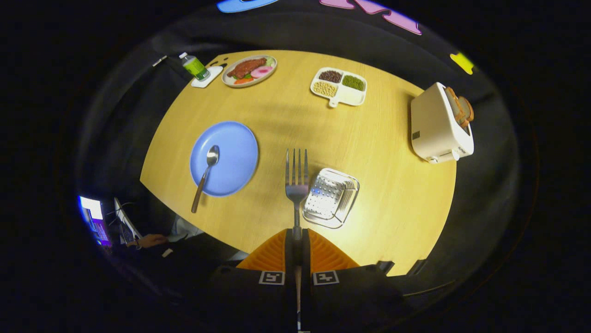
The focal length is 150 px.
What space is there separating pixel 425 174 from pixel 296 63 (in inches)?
23.70

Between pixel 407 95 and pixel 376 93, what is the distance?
139 millimetres

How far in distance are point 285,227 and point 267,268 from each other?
0.872ft

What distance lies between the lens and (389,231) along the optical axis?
30.8cm

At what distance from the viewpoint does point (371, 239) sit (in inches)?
12.18

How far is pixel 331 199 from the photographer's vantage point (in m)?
0.316

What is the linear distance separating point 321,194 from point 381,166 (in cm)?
17.2

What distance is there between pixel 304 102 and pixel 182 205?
1.654ft

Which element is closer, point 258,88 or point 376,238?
point 376,238

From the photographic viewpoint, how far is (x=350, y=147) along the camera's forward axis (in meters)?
0.350

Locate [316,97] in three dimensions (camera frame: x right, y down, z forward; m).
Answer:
(0.049, -0.245, 0.382)

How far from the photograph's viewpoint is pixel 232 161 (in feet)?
1.165

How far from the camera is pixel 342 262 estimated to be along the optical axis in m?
0.082

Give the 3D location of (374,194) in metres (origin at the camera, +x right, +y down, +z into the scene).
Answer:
(0.178, 0.060, 0.328)

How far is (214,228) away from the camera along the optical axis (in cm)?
33.9

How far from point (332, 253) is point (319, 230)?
246 mm

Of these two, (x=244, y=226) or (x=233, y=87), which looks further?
(x=233, y=87)

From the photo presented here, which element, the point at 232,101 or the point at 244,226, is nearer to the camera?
the point at 244,226

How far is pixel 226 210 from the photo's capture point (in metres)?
0.345

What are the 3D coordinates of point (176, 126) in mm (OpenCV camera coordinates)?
(-464, -199, 400)

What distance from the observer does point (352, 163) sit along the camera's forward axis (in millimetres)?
344
